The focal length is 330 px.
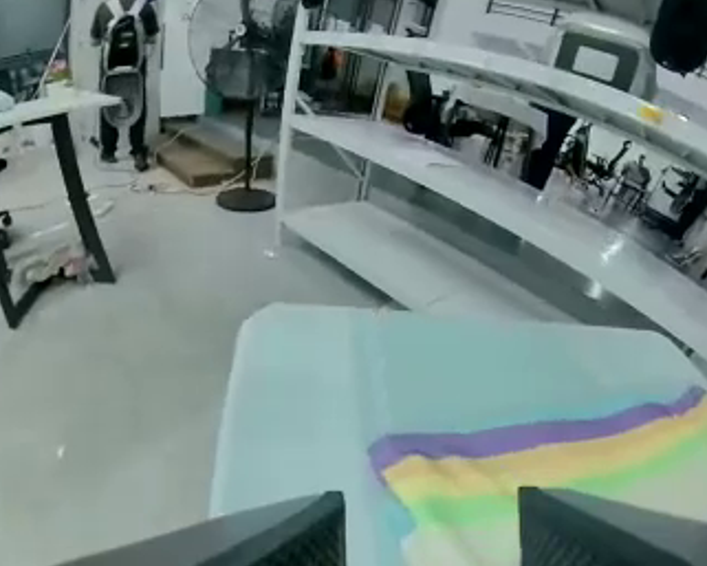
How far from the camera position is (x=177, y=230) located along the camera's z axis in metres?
1.857

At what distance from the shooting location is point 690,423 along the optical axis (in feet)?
0.732

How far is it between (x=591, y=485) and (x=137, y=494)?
0.973m

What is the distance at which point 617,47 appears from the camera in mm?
655

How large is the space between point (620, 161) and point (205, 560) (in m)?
6.617

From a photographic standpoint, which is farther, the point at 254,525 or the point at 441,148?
the point at 441,148

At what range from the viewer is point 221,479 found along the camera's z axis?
0.180m

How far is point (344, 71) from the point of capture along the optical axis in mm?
5123

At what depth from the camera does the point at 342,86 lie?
203.64 inches

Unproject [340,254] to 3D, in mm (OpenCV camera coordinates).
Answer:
(-60, -127, 1492)

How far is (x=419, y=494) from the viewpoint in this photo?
0.180 meters

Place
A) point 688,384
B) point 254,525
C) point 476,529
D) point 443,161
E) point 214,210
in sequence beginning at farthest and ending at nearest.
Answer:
point 214,210
point 443,161
point 688,384
point 476,529
point 254,525

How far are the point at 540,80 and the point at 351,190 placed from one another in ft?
5.033

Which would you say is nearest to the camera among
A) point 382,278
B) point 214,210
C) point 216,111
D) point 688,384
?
point 688,384

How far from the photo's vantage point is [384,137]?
4.541 ft

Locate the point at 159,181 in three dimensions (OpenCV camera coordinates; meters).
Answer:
(-1.494, -0.793, 2.467)

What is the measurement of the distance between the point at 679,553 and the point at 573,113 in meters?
1.559

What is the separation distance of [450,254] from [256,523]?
165.6 cm

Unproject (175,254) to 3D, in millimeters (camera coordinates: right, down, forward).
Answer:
(-896, -157, 1645)

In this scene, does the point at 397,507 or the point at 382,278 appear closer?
the point at 397,507

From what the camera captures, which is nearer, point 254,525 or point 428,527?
point 254,525

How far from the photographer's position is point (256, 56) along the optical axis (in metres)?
1.796

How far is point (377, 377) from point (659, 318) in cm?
82.5
